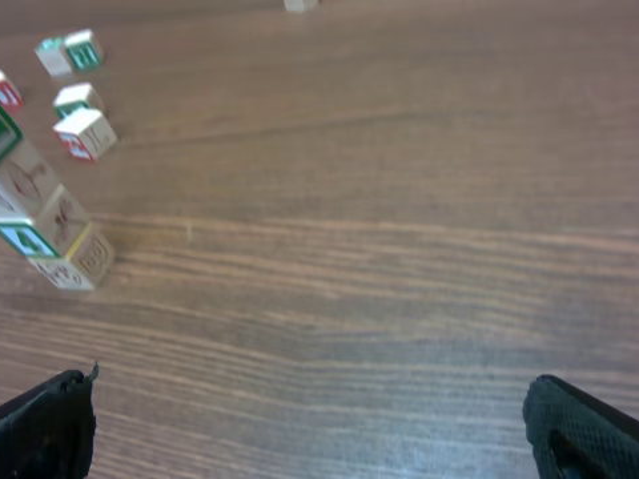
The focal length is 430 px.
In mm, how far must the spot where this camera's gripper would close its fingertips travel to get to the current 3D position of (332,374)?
108

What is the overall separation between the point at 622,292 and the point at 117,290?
0.269 meters

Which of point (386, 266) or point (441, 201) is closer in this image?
point (386, 266)

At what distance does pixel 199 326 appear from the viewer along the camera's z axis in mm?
231

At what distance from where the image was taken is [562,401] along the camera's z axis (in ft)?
0.268

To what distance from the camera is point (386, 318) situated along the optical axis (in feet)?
0.700

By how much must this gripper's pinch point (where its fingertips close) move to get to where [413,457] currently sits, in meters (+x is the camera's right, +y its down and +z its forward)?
(0.037, 0.052, 0.075)

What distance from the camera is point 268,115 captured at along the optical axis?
36.3 cm

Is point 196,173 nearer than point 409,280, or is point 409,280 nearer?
point 409,280

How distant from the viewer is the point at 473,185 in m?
0.263

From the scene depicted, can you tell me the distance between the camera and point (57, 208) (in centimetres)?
23.4

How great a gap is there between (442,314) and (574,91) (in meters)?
0.214

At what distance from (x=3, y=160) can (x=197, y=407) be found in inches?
5.87

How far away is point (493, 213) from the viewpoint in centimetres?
24.6

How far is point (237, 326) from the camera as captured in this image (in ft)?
0.743

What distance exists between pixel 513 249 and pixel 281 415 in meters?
0.144

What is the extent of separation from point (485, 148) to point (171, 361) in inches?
9.09

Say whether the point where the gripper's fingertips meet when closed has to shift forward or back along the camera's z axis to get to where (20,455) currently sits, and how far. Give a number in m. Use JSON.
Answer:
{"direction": "back", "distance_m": 0.022}

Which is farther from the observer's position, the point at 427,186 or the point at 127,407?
the point at 427,186

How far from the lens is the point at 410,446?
173 mm

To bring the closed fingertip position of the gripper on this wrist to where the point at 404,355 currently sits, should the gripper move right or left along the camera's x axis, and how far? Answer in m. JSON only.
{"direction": "right", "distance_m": 0.039}

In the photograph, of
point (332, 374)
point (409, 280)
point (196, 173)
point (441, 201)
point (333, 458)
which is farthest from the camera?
point (196, 173)

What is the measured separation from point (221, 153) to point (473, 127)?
0.188 m

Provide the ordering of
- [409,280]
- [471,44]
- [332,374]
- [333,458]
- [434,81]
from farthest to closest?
[471,44], [434,81], [409,280], [332,374], [333,458]

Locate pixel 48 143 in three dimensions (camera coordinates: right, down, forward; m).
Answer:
(-0.253, -0.090, 0.401)

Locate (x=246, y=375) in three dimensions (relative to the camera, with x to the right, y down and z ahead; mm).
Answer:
(-35, 65, 207)

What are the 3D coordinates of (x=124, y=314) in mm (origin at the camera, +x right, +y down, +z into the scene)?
(-111, 43, 245)
